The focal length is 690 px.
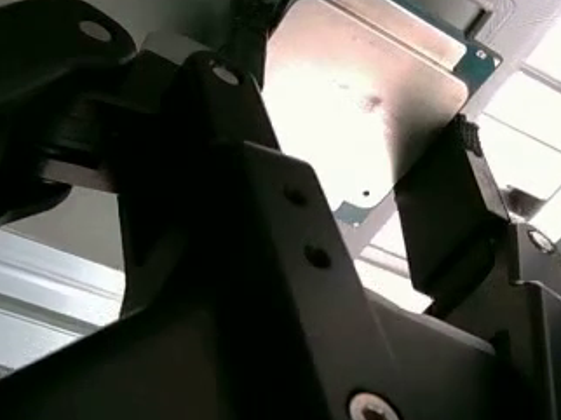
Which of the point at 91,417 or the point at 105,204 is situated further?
the point at 105,204

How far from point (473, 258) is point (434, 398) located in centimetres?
5.2

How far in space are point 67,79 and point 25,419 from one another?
0.180 feet

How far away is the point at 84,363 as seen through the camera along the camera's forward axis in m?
0.07

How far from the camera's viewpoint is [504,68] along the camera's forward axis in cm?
17.6

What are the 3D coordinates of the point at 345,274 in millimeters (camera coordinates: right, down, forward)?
(8, 8, 84)

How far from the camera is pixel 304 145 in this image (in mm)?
154

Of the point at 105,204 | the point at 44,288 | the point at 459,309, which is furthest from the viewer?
the point at 44,288

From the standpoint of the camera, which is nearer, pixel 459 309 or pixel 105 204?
pixel 459 309

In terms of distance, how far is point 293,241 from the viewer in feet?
0.27

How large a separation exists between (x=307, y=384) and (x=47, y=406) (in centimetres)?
2.4

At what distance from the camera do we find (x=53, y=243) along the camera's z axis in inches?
8.67

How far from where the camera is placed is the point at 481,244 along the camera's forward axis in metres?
0.13

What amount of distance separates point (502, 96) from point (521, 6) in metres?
0.03

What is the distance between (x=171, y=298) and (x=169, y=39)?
64 millimetres

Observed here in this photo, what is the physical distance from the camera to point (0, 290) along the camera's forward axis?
0.792 feet

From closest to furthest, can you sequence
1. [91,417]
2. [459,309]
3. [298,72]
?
1. [91,417]
2. [459,309]
3. [298,72]

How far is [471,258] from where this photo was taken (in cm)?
13.3

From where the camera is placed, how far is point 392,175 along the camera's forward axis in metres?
0.16

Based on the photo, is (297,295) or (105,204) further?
(105,204)

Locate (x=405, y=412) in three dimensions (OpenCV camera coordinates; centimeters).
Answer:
(1.3, 2.1, 7.0)

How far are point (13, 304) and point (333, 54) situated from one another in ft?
0.54

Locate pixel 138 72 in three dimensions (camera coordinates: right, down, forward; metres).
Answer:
(-0.024, -0.023, 0.116)
